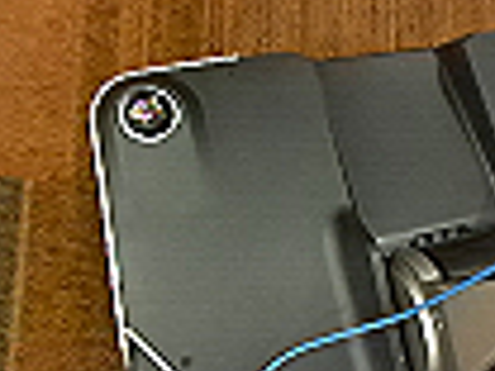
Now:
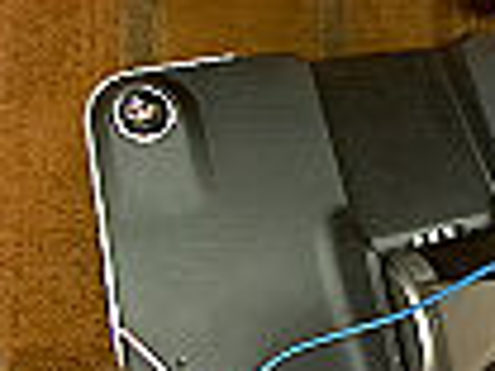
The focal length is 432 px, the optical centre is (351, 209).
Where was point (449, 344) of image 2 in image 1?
[454, 344]
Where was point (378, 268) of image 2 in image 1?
[383, 268]
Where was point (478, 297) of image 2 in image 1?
[483, 297]
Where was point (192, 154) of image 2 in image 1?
[197, 154]
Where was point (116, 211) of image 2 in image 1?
[121, 211]
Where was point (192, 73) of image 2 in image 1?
[197, 73]
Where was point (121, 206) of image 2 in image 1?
[126, 206]
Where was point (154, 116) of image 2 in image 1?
[157, 116]
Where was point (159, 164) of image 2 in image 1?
[163, 164]
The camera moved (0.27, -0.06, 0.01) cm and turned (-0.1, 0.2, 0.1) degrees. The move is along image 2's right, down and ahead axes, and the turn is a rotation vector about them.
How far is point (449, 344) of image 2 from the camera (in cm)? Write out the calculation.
Match in image 1: (454, 344)
Lens distortion: small
Without the rotation = (454, 344) rotated by (0.1, -0.2, -0.1) degrees = (453, 343)
Parallax in x = 453 - 449 = 4 px, too small to triangulate
Depth by eye: about 31.8 cm
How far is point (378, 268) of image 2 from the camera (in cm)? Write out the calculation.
Match in image 1: (383, 268)
Lens distortion: small
Without the rotation = (383, 268) rotated by (0.1, -0.2, -0.1) degrees = (382, 267)
Parallax in x = 382 - 378 = 4 px, too small to triangulate
Depth by eye: about 37.8 cm
